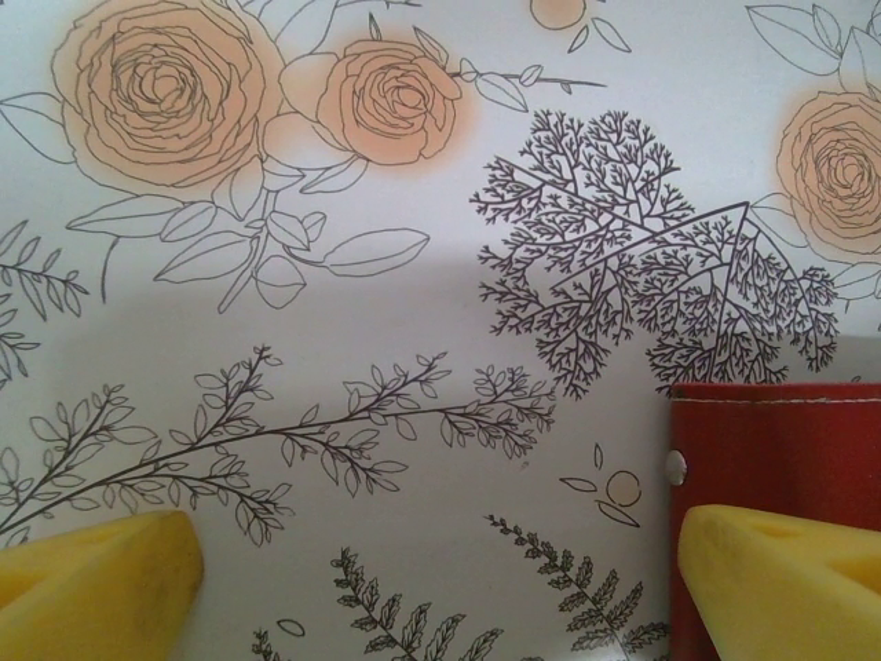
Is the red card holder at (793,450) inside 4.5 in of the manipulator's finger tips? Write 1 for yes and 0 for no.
1

